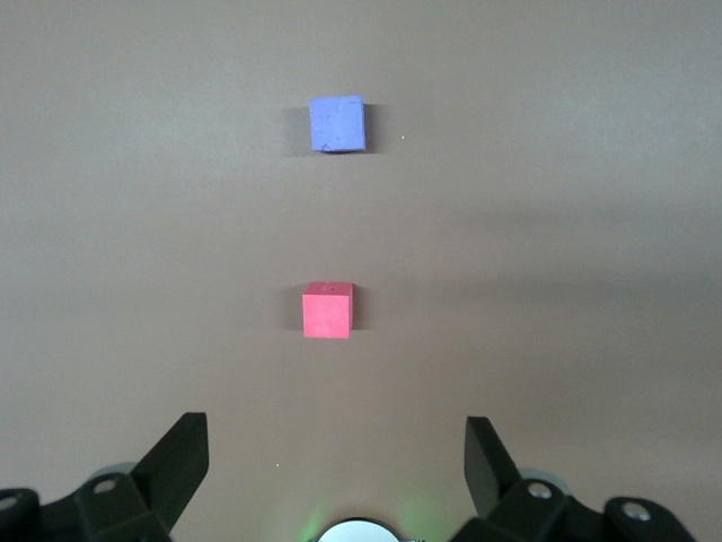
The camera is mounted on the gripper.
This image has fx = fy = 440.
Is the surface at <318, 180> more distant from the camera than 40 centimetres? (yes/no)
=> yes
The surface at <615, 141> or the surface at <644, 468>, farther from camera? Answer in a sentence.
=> The surface at <644, 468> is further away.
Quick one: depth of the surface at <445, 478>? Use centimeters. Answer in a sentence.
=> I'd estimate 68.7 centimetres.
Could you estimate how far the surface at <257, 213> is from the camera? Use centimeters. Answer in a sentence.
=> That's 59.9 centimetres.
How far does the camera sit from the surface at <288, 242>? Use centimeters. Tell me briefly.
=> About 60.7 centimetres.
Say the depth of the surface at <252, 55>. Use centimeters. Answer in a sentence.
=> It's 54.9 centimetres away.
